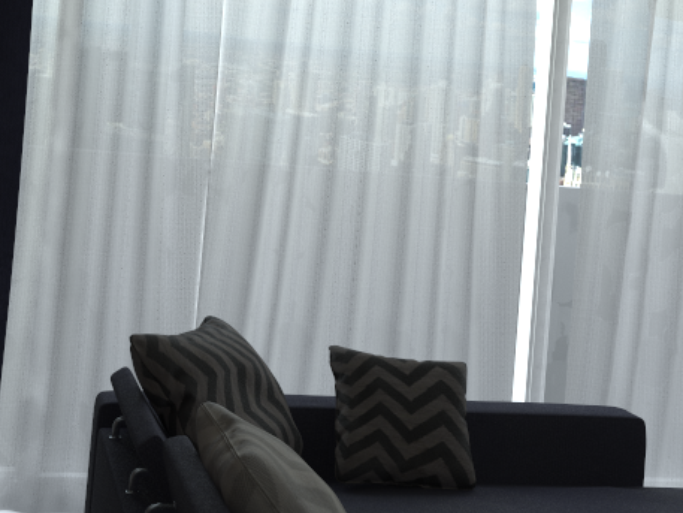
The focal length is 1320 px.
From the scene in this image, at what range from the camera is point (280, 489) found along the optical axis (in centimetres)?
237

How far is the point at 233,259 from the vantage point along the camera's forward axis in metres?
4.40

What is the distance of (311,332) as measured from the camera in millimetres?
4437

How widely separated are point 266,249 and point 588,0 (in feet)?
4.95

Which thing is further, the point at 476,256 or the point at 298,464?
the point at 476,256

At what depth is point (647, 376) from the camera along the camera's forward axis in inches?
187

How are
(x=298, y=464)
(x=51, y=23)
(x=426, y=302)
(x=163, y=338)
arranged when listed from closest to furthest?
(x=298, y=464), (x=163, y=338), (x=51, y=23), (x=426, y=302)

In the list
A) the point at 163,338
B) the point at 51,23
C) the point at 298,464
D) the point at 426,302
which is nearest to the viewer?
the point at 298,464

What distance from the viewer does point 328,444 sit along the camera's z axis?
384 cm

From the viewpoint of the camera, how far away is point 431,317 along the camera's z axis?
4.55 metres

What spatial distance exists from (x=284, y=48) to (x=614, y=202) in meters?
1.29

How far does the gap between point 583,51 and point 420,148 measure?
30.3 inches

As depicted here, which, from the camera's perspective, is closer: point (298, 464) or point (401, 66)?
point (298, 464)

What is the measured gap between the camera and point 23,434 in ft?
14.2

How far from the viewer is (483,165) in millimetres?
4588

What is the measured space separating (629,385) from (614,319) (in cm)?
25

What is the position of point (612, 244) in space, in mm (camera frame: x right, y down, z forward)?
(946, -43, 4634)

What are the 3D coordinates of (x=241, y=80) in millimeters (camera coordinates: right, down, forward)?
(-332, -581, 4340)

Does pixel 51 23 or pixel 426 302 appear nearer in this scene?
pixel 51 23

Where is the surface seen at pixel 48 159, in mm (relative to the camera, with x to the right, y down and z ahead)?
(-938, -312, 4245)

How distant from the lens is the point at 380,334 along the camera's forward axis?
14.8 ft

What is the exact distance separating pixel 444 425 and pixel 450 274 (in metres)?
0.93

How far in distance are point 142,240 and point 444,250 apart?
3.41ft
